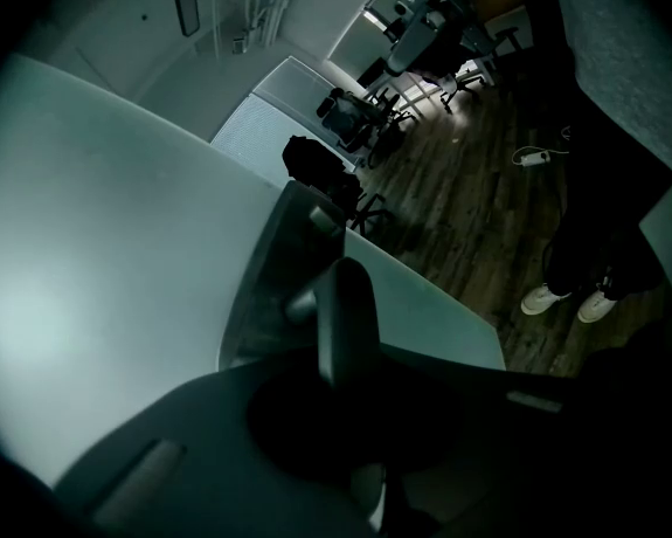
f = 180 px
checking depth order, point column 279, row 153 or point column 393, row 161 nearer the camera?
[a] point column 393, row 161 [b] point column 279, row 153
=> a
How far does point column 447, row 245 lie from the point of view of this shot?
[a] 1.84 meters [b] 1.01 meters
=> b
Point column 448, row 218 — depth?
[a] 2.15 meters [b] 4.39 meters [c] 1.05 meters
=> c
